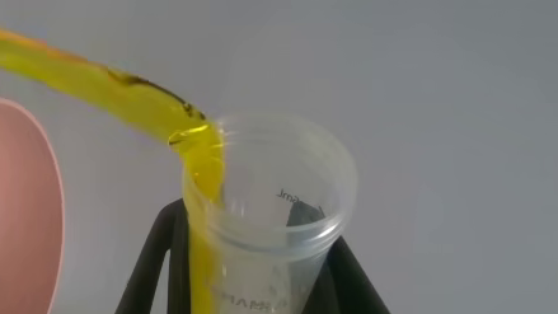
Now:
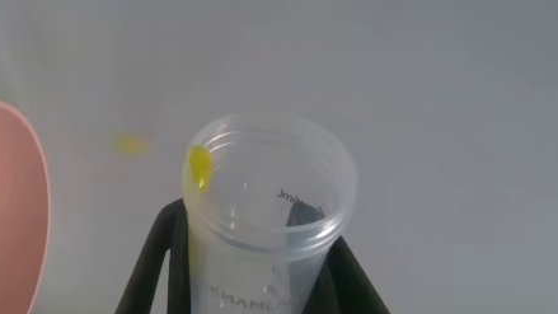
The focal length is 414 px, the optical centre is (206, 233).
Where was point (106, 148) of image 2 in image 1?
[115, 149]
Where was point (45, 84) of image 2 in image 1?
[52, 90]
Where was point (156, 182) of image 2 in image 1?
[167, 180]
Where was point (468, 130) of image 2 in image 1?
[479, 101]
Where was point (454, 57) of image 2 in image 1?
[457, 28]
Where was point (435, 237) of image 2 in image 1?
[455, 215]
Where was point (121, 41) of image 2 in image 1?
[123, 41]
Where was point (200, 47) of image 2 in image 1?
[201, 40]
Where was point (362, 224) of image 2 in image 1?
[379, 207]
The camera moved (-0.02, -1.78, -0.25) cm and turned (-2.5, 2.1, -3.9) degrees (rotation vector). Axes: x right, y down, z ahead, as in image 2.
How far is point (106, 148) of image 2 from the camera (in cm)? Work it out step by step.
Same point in image 1: (115, 149)
Lens distortion: small
Corrected for the turn = (115, 149) rotated by (2.5, -2.1, 3.9) degrees = (105, 123)
Shift in y = 123 - 148 = -25 px
Pixels from centre = 123 - 233 = -110 px
Depth = (focal length * move down - pixels from centre * move ahead) / shift = (414 * (-1.78) - (-110) * (-0.25)) / (-25) = (-736.92 - 27.5) / (-25) = -764.42 / (-25) = 30.6 cm
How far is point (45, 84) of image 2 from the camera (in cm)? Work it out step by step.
Same point in image 1: (52, 90)
Lens distortion: small
Corrected for the turn = (52, 90) rotated by (2.5, -2.1, 3.9) degrees = (43, 56)
Shift in y = 56 - 84 = -28 px
Pixels from centre = 56 - 233 = -177 px
Depth = (focal length * move down - pixels from centre * move ahead) / shift = (414 * (-1.78) - (-177) * (-0.25)) / (-28) = (-736.92 - 44.25) / (-28) = -781.17 / (-28) = 27.9 cm
